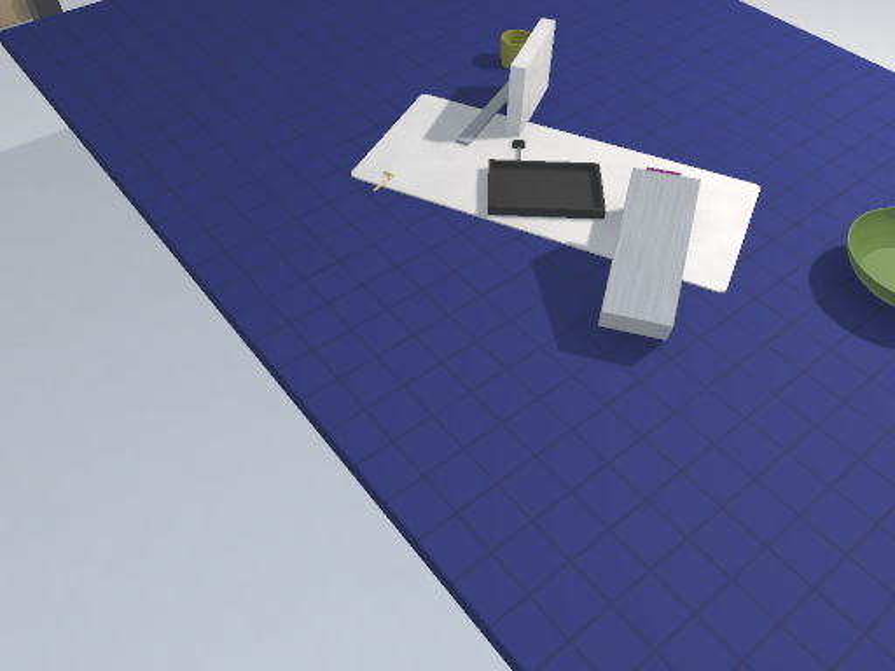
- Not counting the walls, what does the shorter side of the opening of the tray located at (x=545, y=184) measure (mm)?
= 92
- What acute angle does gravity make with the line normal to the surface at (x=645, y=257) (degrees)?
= 22
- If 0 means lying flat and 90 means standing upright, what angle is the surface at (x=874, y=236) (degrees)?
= 47
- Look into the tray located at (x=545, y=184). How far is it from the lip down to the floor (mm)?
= 11
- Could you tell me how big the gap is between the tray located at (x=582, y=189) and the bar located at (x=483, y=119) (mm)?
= 57
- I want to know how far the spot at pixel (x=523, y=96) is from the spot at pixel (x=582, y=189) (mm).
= 160
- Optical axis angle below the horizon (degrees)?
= 49
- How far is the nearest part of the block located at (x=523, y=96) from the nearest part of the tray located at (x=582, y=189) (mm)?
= 76
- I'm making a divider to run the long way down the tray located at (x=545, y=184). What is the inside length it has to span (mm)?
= 144
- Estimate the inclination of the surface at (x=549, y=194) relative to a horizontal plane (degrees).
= 0
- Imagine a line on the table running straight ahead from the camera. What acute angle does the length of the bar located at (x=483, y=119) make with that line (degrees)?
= 27
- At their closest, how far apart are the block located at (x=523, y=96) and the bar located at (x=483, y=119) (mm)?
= 17
